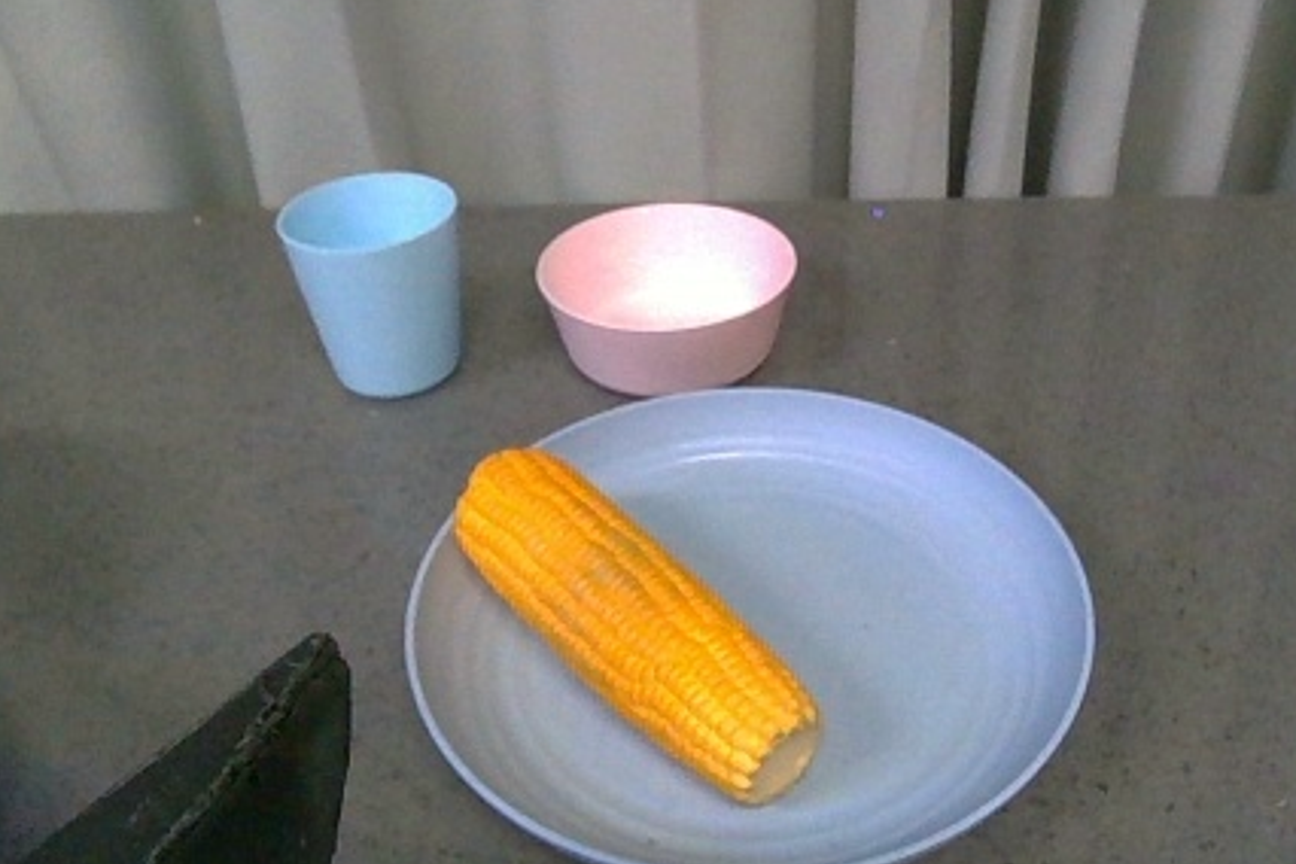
width (the corn): 4.7 centimeters.
closer to viewer the corn vs the plate: The corn.
distance from the corn located at (640, 628) to the plate located at (877, 546): 12.1 centimeters.
